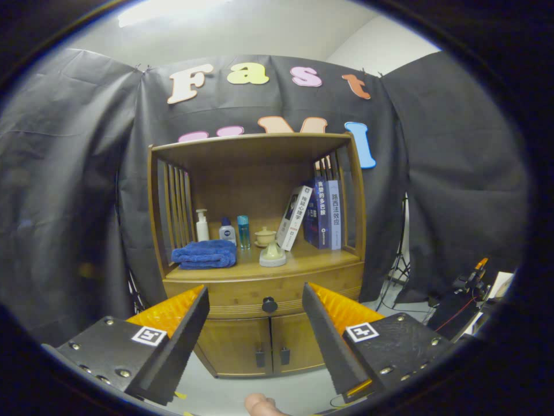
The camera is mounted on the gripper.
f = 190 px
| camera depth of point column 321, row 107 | 34.3 inches. |
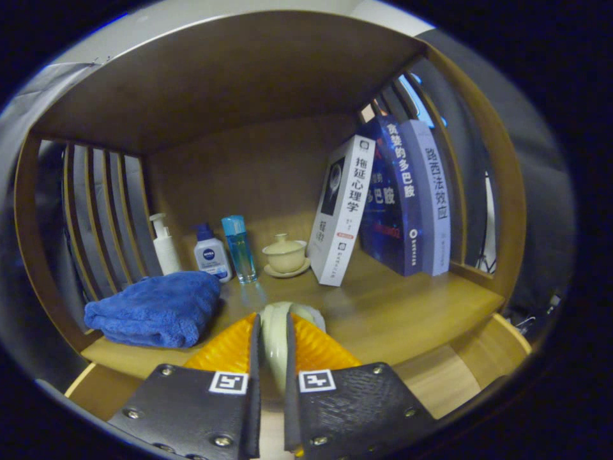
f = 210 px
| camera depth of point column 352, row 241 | 11.5 inches. |
